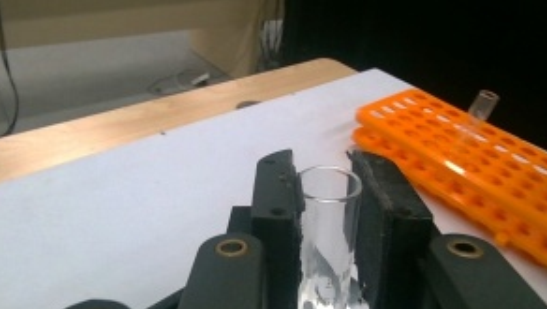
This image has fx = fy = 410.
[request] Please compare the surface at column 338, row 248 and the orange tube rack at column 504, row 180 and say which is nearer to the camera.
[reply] The surface at column 338, row 248
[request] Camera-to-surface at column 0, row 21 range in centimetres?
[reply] 129.1cm
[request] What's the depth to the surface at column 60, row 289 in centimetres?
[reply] 27.1cm
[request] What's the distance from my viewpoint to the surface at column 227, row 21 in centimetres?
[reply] 183.0cm
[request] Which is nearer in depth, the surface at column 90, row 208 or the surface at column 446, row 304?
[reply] The surface at column 446, row 304
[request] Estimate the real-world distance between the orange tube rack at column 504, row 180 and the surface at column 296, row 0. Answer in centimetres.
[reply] 121.9cm
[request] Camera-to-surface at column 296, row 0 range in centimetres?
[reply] 144.3cm
